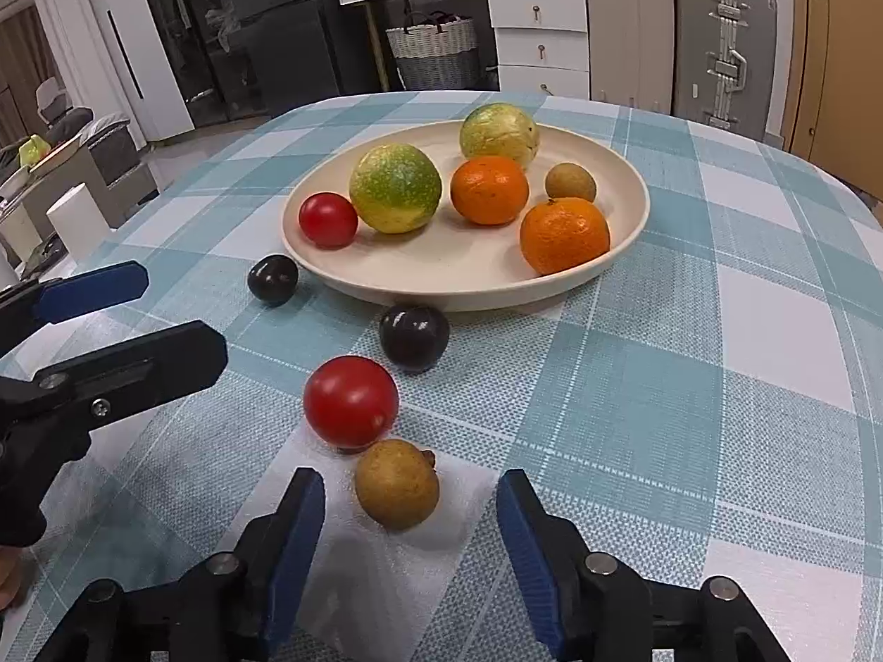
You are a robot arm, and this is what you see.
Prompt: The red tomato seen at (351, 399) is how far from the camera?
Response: Around 13.4 cm.

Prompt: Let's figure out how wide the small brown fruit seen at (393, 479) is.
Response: Around 2.3 cm.

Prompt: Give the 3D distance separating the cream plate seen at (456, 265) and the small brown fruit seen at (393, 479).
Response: Around 12.1 cm.

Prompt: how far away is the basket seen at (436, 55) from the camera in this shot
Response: Around 137.0 cm.

